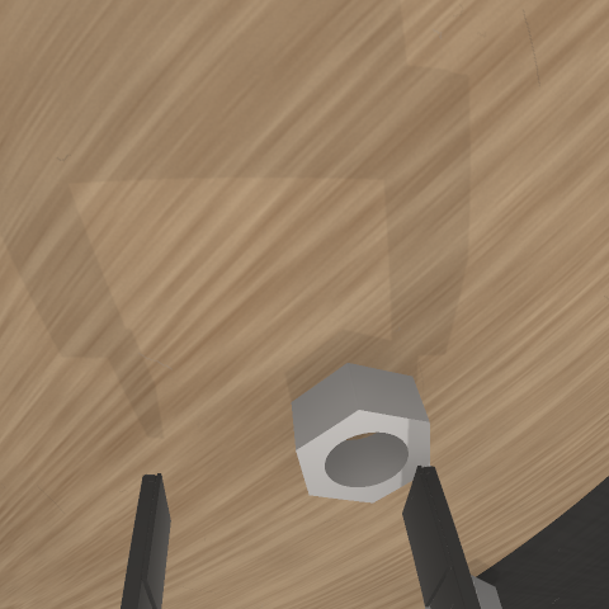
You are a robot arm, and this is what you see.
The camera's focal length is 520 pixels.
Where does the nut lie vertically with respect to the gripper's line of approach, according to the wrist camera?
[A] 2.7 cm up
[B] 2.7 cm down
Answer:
[A] 2.7 cm up
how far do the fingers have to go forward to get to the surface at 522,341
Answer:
1.8 cm
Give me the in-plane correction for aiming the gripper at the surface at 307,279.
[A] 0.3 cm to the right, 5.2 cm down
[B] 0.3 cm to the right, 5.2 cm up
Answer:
[B] 0.3 cm to the right, 5.2 cm up
